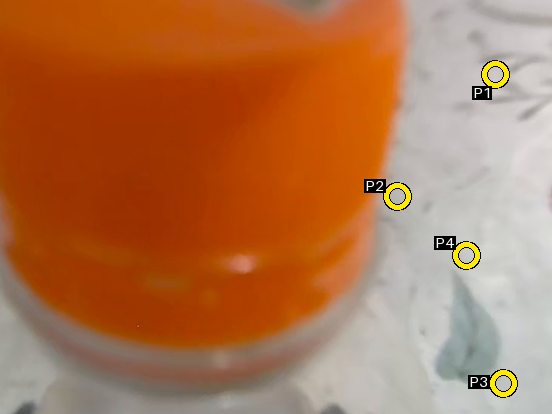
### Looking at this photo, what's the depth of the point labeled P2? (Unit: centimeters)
9.6

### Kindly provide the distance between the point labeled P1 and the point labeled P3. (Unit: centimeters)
6.1

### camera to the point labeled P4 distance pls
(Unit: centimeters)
10.0

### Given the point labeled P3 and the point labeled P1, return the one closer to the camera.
point labeled P1

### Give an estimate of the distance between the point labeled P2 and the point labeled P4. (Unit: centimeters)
1.6

